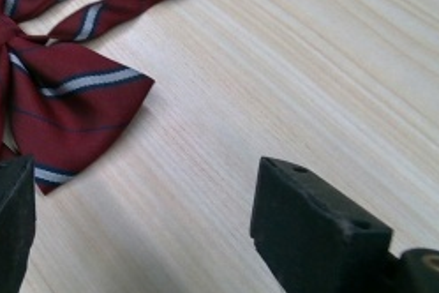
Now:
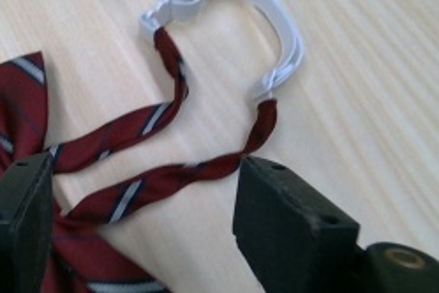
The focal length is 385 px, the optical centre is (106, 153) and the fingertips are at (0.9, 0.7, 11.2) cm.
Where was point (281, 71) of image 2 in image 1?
out of view
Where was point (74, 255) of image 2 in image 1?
[48, 61]
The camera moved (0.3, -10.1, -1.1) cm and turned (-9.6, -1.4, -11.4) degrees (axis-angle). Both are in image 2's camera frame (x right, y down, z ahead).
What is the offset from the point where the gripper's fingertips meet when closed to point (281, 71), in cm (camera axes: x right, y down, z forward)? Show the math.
Match in image 1: out of view, so can't triangulate
Depth by eye ≈ 17.7 cm
Right of the camera = (x - centre x) * depth / focal length = (281 - 106) * 17.7 / 385 = 8.0 cm
Down from the camera = (y - centre y) * depth / focal length = (71 - 153) * 17.7 / 385 = -3.8 cm
Offset = (right, down, depth) - fingertips = (8.0, -3.8, 17.7) - (0.9, 0.7, 11.2) = (7.1, -4.5, 6.5) cm
Would the fingertips close on that exact spot? no
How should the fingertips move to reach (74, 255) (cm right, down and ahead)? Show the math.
Match in image 1: (48, 61)
Lens distortion: small
Corrected for the turn = (48, 61) rotated by (9.6, 1.4, 11.4) degrees = (81, -19)
Shift in y = -19 - 255 = -274 px
Pixels from centre = -19 - 153 = -172 px
Depth = (focal length * move down - pixels from centre * move ahead) / shift = (385 * (-10.1) - (-172) * (-1.1)) / (-274) = (-3888.5 - 189.2) / (-274) = -4077.7 / (-274) = 14.9 cm
Right of the camera = (x - centre x) * depth / focal length = (74 - 106) * 14.9 / 385 = -1.2 cm
Down from the camera = (y - centre y) * depth / focal length = (255 - 153) * 14.9 / 385 = 3.9 cm
Offset = (right, down, depth) - fingertips = (-1.2, 3.9, 14.9) - (0.9, 0.7, 11.2) = (-2.1, 3.2, 3.7) cm
Would the fingertips close on that exact spot? no
